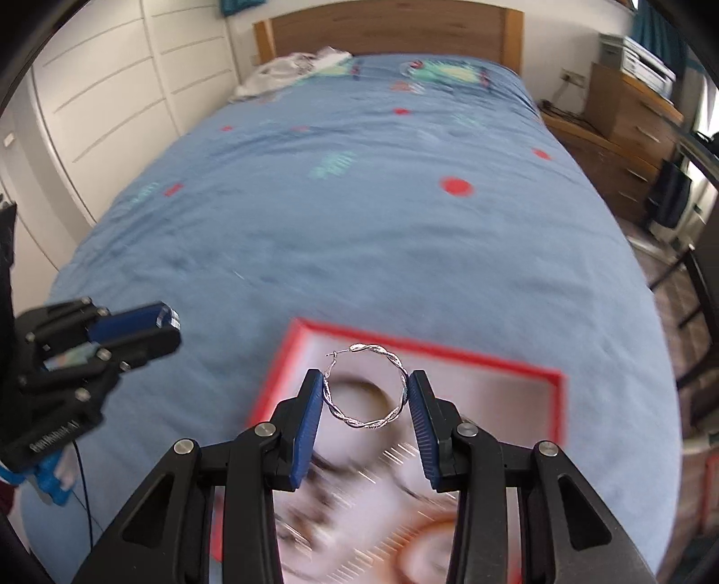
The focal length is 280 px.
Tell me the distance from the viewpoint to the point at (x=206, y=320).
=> Looks like 25.4 centimeters.
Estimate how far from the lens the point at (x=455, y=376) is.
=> Its depth is about 20.2 centimeters.
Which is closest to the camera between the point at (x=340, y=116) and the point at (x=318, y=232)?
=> The point at (x=318, y=232), it seems.
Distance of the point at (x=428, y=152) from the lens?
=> Roughly 42.7 centimeters.
